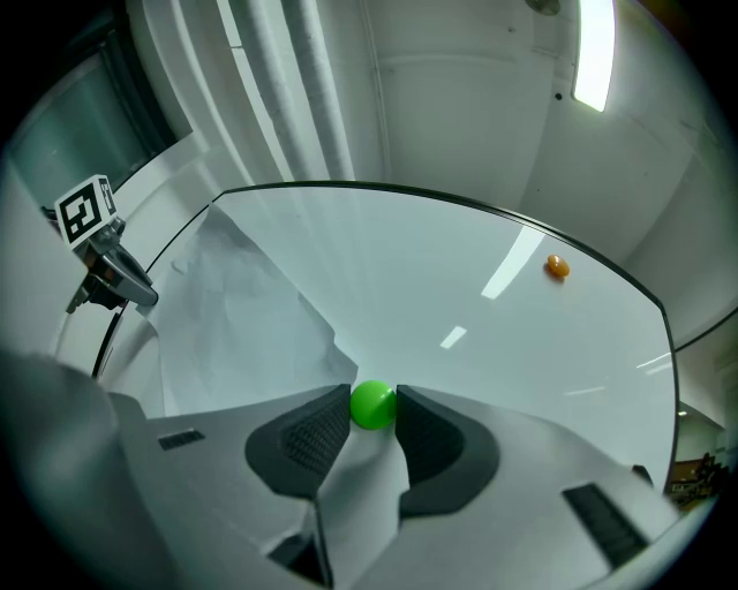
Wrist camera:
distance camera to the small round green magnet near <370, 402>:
3.9 inches
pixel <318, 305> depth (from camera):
6.0 inches
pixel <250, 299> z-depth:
6.6 inches
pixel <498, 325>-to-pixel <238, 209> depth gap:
8.0 inches
